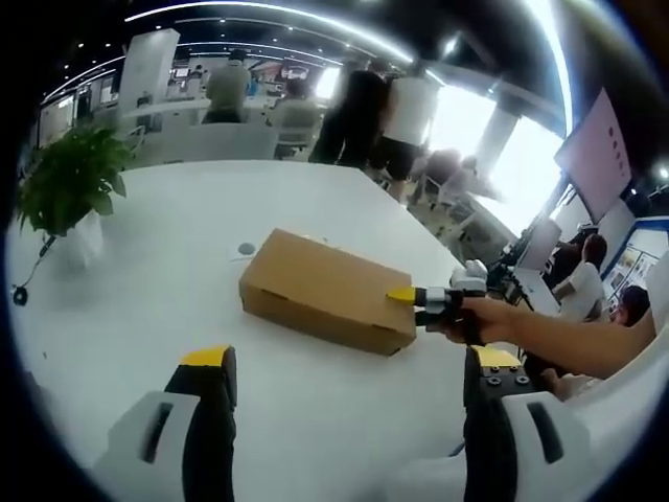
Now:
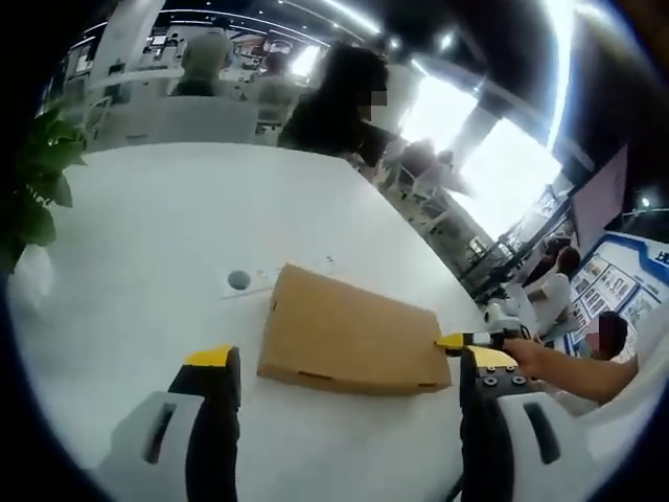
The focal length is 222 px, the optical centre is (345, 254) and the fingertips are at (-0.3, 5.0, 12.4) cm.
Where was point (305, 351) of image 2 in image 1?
[274, 279]
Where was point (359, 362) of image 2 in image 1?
[316, 294]
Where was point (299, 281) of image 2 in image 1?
[282, 239]
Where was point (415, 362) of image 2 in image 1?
[372, 307]
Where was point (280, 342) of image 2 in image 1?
[257, 272]
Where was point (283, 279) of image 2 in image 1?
[271, 237]
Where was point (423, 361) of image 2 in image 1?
[382, 309]
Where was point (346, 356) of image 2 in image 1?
[306, 287]
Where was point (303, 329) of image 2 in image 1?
[277, 265]
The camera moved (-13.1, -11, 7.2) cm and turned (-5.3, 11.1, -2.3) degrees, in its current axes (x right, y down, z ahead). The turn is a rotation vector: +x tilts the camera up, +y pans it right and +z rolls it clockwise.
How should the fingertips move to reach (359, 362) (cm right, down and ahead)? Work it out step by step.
In image 1: (316, 294)
Lens distortion: too large to triangulate
Depth by eye ≈ 26.1 cm
Right of the camera ≈ 1.7 cm
Down from the camera ≈ 13.9 cm
Offset = (right, down, depth) - fingertips = (1.7, 13.9, 26.1) - (-0.3, 5.0, 12.4) = (2.0, 8.9, 13.7) cm
Between the fingers? no
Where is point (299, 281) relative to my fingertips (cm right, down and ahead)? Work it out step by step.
In image 1: (282, 239)
Lens distortion: small
Without the rotation = (282, 239) rotated by (5.3, -11.1, 2.3) degrees = (232, 212)
Parallax in y = 212 - 281 = -69 px
Pixels from centre = 212 - 254 = -42 px
Depth = (focal length · move down - pixels from centre · move ahead) / parallax = (222 · (-11) - (-42) · 7.2) / (-69) = (-2442 - (-302.4)) / (-69) = -2139.6 / (-69) = 31.0 cm
Right of the camera ≈ -6.6 cm
Down from the camera ≈ 3.9 cm
Offset = (right, down, depth) - fingertips = (-6.6, 3.9, 31.0) - (-0.3, 5.0, 12.4) = (-6.3, -1.1, 18.6) cm
Between the fingers? no
